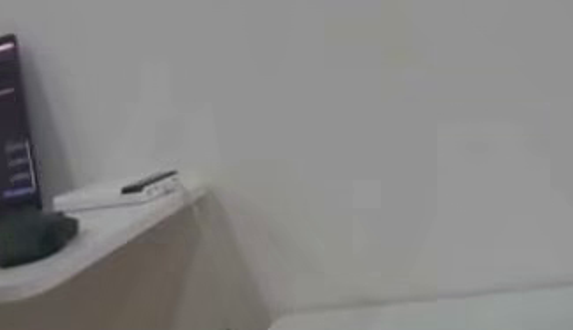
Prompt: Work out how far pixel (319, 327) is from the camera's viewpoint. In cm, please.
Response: Around 73.6 centimeters.

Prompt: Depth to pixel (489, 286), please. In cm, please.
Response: Around 70.9 centimeters.

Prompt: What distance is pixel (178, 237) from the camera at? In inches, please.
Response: Around 33.2 inches.

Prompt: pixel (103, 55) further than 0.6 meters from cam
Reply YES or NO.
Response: YES.

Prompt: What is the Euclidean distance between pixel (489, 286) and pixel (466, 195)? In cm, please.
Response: Around 12.1 centimeters.

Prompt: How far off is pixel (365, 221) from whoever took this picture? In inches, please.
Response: Around 29.6 inches.

